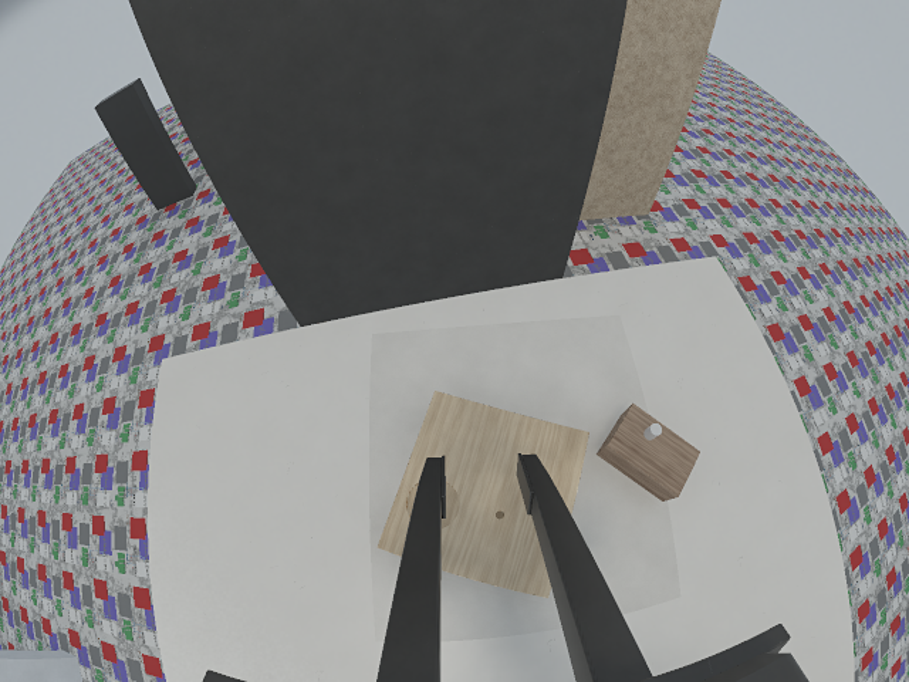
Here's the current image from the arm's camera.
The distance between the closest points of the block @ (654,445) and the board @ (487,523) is 1.1 cm.
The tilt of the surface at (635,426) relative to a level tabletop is 0°.
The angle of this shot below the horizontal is 60°.
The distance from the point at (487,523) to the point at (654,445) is 13.3 cm.
